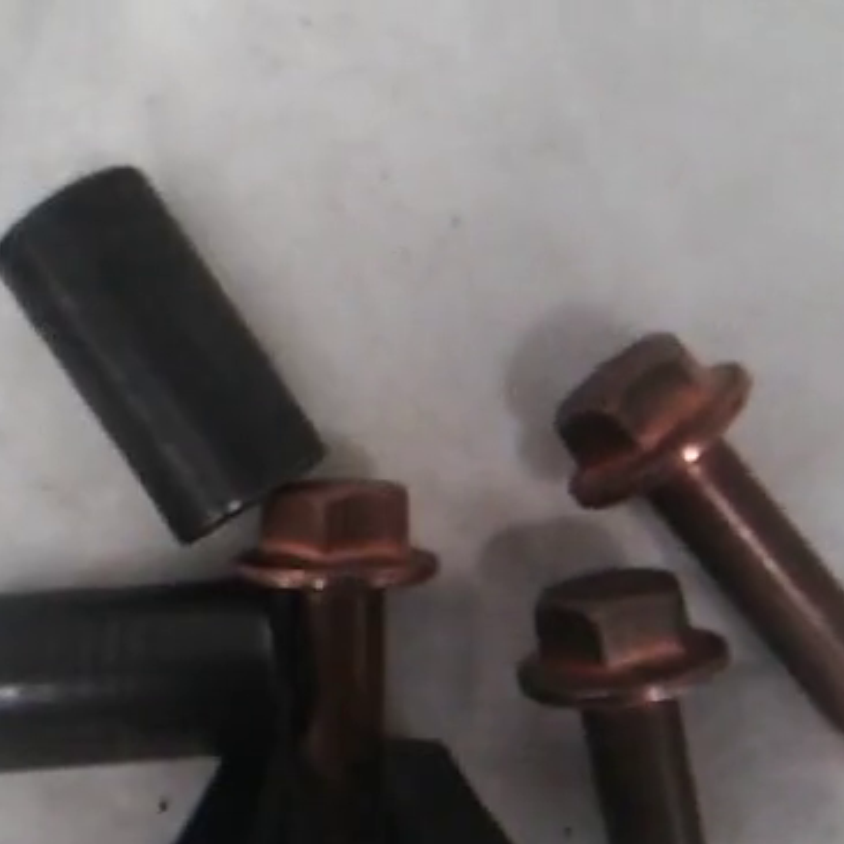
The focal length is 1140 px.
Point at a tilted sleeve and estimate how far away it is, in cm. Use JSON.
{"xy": [157, 347], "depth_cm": 10.0}
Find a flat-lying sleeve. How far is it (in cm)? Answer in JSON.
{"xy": [95, 674], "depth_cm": 10.1}
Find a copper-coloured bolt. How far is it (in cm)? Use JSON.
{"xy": [335, 538], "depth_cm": 10.1}
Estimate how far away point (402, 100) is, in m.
0.115
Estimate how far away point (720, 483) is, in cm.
10.6
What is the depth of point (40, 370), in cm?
11.5
